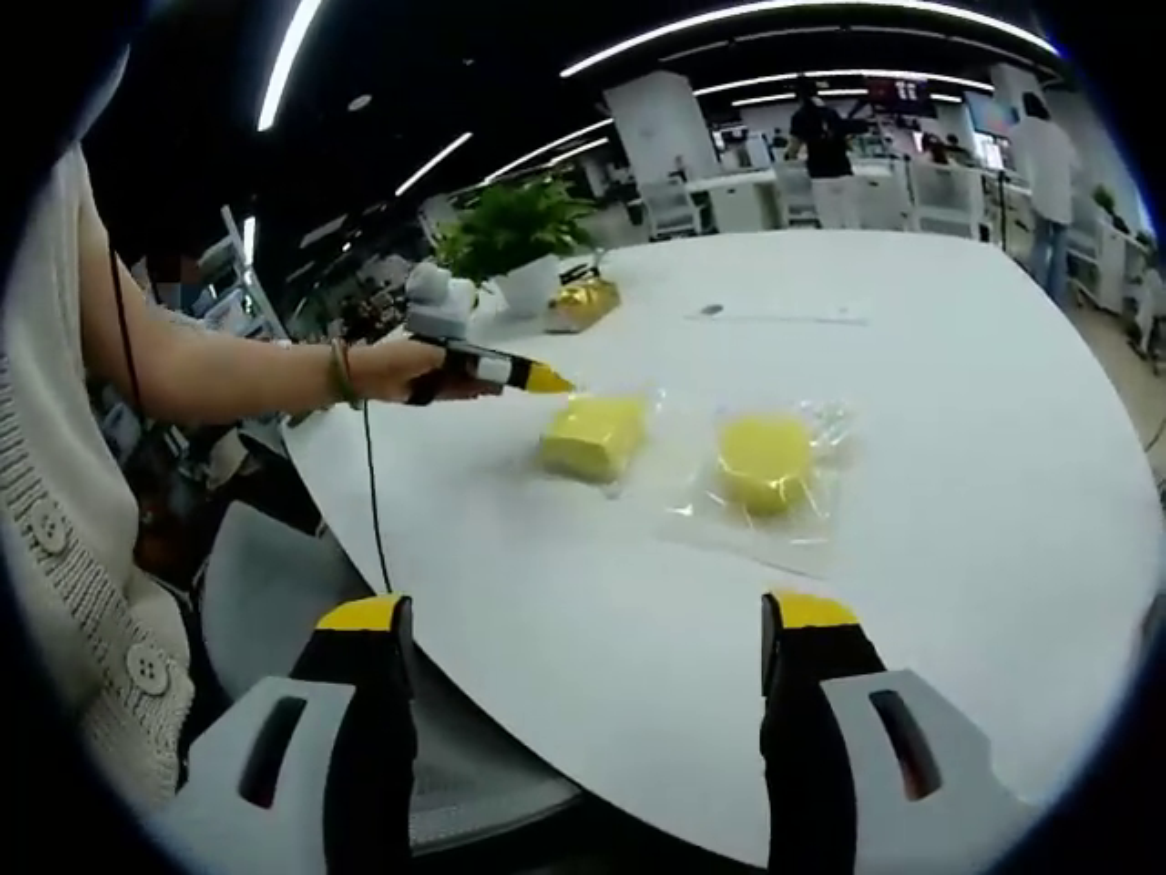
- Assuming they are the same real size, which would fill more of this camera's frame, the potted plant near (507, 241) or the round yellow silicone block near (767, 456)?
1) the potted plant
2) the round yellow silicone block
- 2) the round yellow silicone block
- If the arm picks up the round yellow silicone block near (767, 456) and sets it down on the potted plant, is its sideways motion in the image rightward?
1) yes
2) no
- 2) no
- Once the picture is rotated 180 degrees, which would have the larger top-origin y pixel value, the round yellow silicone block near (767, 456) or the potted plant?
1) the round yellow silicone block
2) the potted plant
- 2) the potted plant
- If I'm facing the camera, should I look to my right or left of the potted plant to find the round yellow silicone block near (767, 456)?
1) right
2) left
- 2) left
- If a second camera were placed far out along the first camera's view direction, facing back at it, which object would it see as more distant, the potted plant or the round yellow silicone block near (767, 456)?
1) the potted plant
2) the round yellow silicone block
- 2) the round yellow silicone block
